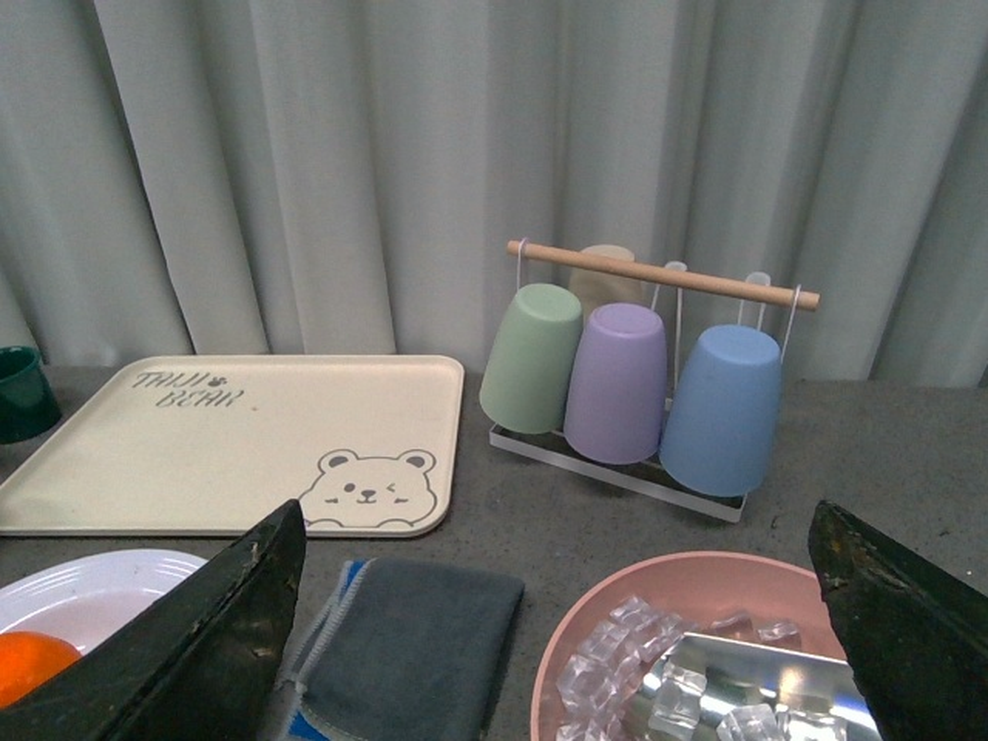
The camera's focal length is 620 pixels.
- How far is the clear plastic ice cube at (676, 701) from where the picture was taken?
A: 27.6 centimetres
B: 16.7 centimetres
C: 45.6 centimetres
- A
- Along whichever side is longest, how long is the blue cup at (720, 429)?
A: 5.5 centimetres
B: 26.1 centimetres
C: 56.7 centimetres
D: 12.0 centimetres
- D
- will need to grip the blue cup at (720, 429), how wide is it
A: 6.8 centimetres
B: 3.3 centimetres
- A
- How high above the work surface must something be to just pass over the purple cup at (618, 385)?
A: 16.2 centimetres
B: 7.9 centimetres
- A
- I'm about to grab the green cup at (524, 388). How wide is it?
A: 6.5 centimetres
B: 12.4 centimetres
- A
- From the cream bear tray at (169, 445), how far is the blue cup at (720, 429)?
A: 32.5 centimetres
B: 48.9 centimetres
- B
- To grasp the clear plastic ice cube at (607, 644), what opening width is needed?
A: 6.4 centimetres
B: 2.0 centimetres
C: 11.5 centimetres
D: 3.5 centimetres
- B
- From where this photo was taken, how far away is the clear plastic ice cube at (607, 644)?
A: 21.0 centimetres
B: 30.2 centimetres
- B
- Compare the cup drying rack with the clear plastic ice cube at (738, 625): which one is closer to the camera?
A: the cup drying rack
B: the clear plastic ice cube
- B
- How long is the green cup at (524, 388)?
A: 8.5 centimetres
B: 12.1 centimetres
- B
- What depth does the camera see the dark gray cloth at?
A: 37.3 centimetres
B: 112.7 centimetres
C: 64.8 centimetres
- A
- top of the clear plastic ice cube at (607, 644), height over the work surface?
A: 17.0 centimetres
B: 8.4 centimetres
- B
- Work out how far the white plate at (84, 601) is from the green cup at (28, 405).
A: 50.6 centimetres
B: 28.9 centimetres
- B
